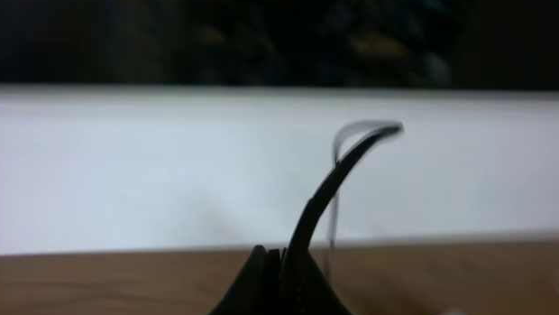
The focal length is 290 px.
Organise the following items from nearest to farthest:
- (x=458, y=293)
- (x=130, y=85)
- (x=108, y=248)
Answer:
(x=130, y=85), (x=458, y=293), (x=108, y=248)

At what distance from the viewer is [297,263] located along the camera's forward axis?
77mm

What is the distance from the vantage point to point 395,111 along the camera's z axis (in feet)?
1.86

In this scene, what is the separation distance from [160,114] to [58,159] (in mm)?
223

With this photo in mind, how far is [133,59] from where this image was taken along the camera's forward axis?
0.50 m

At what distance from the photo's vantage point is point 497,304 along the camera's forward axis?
61.5cm

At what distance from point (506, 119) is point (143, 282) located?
83.3 cm

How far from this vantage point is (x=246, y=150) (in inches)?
22.76

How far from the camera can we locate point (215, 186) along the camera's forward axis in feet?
2.01

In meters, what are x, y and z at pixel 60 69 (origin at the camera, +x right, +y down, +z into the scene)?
(-0.375, -0.150, 0.498)

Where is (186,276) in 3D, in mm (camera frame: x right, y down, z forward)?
(-202, 257, 631)

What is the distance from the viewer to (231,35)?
1.654ft

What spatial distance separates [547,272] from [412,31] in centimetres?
66.2

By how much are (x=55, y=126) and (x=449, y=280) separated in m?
0.87

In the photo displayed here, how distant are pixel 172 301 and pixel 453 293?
23.39 inches

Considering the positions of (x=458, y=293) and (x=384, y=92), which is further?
(x=458, y=293)

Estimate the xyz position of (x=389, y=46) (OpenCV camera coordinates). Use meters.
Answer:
(0.204, -0.207, 0.543)

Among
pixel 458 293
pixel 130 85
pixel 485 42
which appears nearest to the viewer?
pixel 130 85

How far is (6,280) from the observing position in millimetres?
601

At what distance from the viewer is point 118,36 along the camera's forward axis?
0.49 metres

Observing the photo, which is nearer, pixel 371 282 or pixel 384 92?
pixel 384 92

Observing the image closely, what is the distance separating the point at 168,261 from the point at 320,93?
49.6cm

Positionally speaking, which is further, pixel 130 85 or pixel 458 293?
pixel 458 293
